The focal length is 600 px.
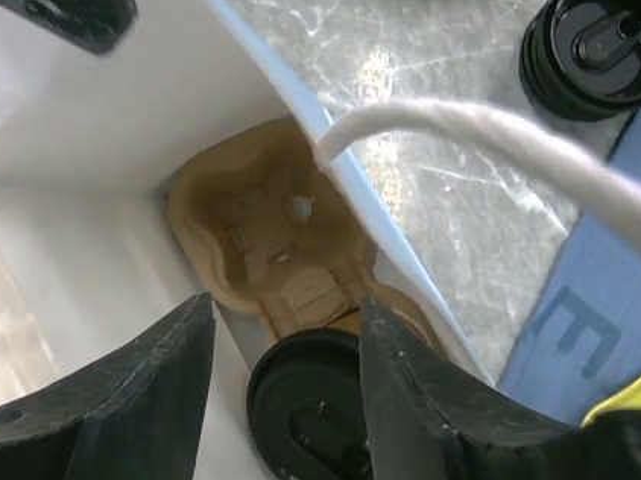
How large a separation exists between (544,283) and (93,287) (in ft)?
0.982

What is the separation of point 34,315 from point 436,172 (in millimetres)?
289

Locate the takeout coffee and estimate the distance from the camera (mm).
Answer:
[316, 420], 277 mm

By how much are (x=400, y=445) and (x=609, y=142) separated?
40.2cm

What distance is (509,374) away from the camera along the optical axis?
0.403 m

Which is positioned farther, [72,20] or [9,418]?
[72,20]

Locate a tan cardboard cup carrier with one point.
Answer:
[263, 233]

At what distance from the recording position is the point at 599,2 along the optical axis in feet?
1.218

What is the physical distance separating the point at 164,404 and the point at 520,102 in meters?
0.388

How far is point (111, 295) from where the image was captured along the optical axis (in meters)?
0.264

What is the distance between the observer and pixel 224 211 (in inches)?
14.81

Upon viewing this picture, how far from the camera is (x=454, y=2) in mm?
432

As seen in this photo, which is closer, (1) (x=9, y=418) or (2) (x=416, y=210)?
(1) (x=9, y=418)

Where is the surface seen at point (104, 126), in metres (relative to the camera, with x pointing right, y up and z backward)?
(-0.088, 0.046, -0.239)

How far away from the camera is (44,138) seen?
0.218 metres

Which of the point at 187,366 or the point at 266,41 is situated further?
the point at 266,41

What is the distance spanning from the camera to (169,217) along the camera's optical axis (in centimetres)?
35.0

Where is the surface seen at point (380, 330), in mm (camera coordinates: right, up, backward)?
(12, -18, -117)

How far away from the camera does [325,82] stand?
0.423 m
